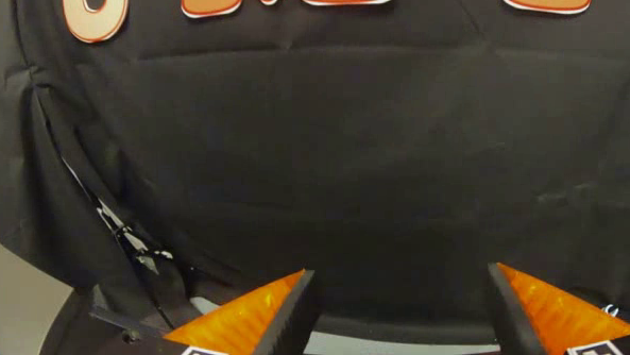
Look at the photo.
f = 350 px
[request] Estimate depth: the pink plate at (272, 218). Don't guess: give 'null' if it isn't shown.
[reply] null
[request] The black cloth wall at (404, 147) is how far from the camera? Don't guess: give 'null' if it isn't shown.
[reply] 61.5 centimeters
